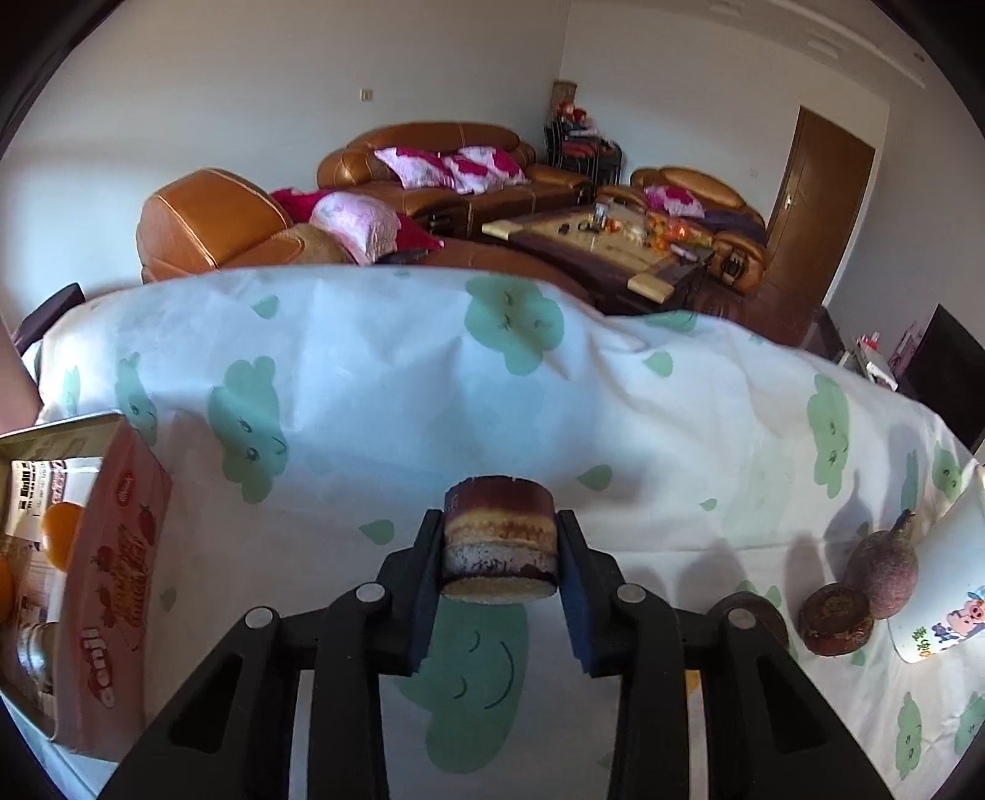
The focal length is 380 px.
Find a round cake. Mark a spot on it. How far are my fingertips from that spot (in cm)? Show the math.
Where the fingertips would meet: pixel (499, 528), depth: about 12.9 cm
Round cake: pixel (500, 532), depth: about 9.7 cm
Forward = object depth - fingertip depth = 9.7 - 12.9 = -3.2 cm
Right of the fingertips: about 0.0 cm
Down from the fingertips: about -0.8 cm
Straight-line distance = sqrt(forward^2 + right^2 + down^2) = sqrt((-3.2)^2 + 0.0^2 + (-0.8)^2) = 3.3 cm
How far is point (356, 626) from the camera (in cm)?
6.6
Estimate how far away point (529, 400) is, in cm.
13.5
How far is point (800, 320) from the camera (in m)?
2.57
